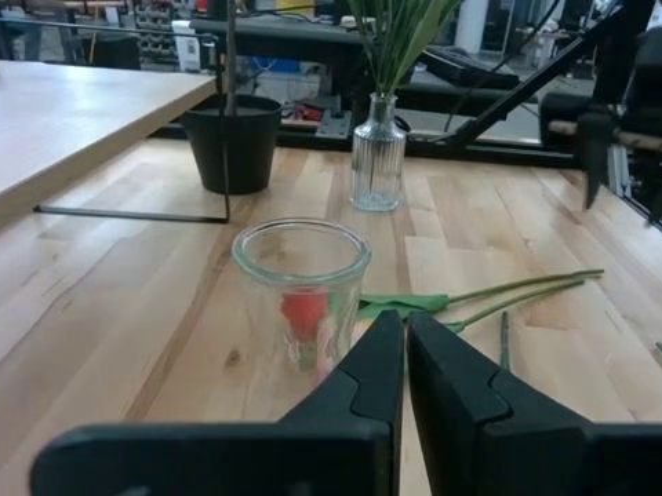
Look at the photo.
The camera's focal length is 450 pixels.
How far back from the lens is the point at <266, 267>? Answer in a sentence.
From where the picture was taken, the point at <266, 267> is about 6.4 inches away.

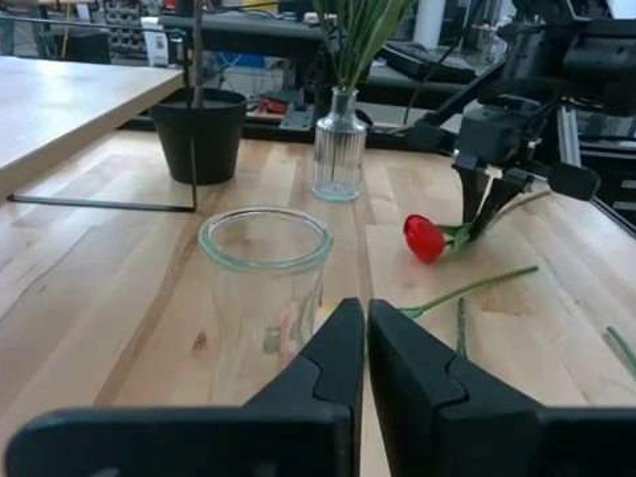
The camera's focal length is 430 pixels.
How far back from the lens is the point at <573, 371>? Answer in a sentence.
From where the picture was taken, the point at <573, 371> is about 11.6 inches away.

